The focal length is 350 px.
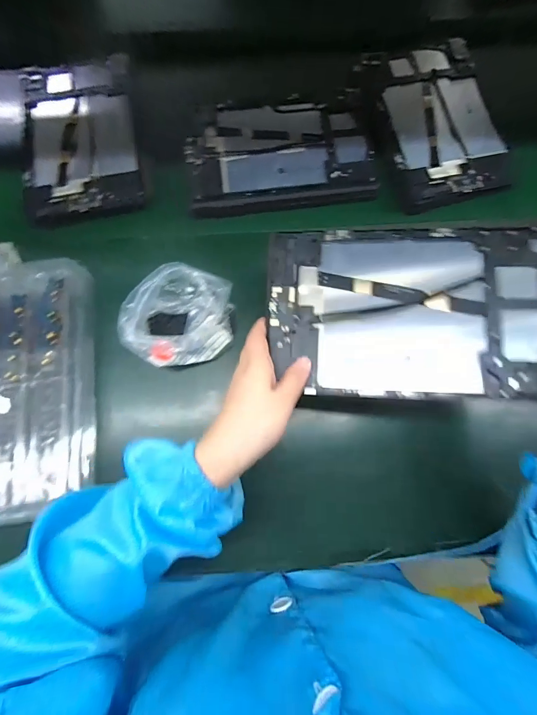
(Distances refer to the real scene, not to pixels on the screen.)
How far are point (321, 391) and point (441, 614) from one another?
197 mm

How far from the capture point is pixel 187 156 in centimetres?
44.6

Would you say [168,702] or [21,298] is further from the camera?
[21,298]

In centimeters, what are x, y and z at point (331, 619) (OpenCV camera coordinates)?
(5.0, 20.7, 27.6)

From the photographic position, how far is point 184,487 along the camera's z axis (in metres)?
0.23

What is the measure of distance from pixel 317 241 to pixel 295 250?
0.071 feet

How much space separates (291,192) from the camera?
0.45 metres

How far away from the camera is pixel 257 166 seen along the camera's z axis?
45.6cm

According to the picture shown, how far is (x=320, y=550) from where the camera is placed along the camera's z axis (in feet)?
1.27

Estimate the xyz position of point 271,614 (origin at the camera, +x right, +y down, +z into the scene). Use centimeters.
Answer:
(0.2, 21.7, 29.4)

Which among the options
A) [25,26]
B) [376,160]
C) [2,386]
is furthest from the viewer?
[25,26]

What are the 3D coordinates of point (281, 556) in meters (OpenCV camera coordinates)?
(0.015, 0.226, 0.397)

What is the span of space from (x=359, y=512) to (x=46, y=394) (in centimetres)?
36.1

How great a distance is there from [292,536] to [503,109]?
0.80 metres

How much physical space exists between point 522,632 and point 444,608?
3.64 inches

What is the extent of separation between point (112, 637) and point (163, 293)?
0.32 metres

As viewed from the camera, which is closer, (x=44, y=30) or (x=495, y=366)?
(x=495, y=366)

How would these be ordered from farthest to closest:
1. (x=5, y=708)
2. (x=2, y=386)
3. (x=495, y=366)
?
(x=2, y=386) > (x=495, y=366) > (x=5, y=708)

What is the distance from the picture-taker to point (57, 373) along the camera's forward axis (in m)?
0.37

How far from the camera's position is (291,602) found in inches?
12.11

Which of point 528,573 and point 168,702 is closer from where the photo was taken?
point 168,702

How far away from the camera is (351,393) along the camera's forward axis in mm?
297

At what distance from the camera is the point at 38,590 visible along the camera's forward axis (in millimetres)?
215
